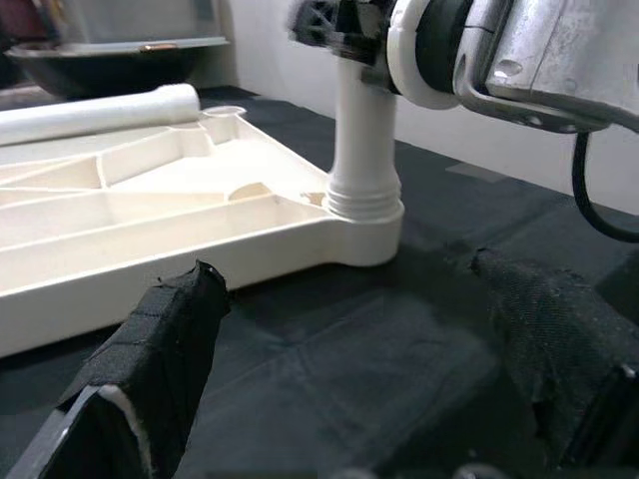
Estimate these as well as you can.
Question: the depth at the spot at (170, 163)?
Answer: around 452 mm

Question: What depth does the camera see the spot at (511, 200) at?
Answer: around 391 mm

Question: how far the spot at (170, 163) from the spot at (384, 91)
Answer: around 297 mm

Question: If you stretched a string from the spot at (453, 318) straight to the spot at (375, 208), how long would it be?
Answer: around 87 mm

